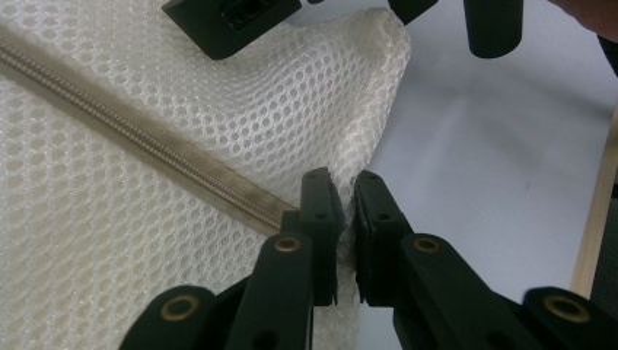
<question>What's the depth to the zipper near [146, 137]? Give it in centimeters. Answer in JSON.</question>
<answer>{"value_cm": 11.4}</answer>
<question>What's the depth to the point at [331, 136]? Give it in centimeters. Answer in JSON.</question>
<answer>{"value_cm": 15.1}</answer>
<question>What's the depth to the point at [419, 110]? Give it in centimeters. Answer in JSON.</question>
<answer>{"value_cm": 18.2}</answer>
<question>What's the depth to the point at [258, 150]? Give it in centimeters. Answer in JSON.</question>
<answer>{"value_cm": 13.4}</answer>
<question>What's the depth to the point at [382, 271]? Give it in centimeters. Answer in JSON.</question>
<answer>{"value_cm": 8.0}</answer>
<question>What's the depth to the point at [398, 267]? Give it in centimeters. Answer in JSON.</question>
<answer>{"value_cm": 7.6}</answer>
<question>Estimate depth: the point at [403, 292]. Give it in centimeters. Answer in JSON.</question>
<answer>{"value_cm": 7.4}</answer>
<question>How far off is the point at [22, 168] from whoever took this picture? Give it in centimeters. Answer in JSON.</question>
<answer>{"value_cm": 9.3}</answer>
